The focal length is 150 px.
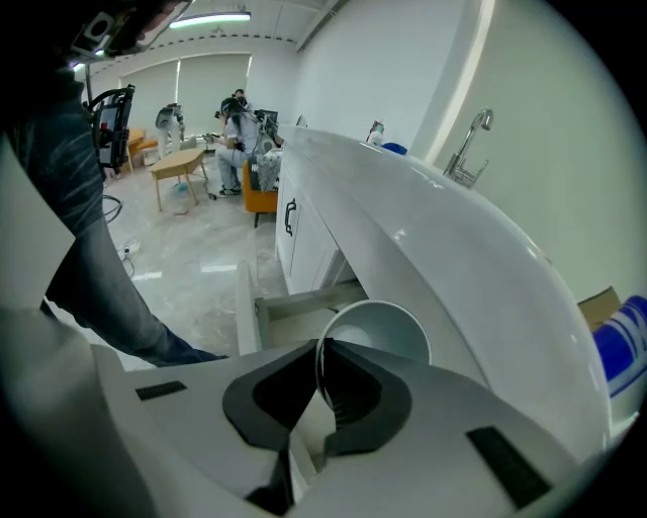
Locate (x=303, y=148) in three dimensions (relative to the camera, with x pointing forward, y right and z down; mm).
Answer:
(242, -38, -215)

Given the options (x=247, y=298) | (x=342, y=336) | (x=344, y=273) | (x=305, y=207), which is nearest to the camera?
(x=342, y=336)

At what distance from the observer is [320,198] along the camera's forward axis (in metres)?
0.281

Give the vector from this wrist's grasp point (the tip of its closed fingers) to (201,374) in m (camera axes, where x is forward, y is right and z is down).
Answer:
(-0.061, -0.046, -0.005)

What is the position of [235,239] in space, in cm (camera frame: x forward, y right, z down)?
(105.4, -68.4, -18.3)

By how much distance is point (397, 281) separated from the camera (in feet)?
0.447

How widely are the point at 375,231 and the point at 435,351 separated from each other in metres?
0.127

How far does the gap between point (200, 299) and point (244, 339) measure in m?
0.863

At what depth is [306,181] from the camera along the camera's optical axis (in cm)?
34.4

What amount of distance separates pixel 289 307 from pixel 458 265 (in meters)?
0.241

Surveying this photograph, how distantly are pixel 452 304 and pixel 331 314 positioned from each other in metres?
0.260

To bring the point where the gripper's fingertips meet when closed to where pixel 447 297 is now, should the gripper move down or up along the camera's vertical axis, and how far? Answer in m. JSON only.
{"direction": "up", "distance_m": 0.034}

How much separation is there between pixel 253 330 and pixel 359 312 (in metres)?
0.104

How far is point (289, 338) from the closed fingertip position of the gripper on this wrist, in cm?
18.2

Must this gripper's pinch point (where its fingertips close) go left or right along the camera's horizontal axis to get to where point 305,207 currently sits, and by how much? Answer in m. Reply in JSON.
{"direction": "left", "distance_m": 0.040}

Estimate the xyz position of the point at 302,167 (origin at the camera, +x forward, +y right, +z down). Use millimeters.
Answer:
(357, -56, -252)

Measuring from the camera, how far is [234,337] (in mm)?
644

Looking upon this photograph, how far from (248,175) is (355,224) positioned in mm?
1042

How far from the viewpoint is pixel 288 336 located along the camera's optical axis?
0.259 meters

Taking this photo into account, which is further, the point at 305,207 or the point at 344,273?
the point at 305,207

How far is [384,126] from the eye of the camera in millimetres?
584

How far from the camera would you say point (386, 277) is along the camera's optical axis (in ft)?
0.491

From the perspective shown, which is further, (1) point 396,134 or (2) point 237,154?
(2) point 237,154

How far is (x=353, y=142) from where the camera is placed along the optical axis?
0.391 feet

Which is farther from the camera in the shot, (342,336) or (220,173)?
(220,173)

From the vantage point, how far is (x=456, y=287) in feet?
0.204

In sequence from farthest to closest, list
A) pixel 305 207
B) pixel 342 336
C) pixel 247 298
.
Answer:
pixel 305 207 → pixel 247 298 → pixel 342 336
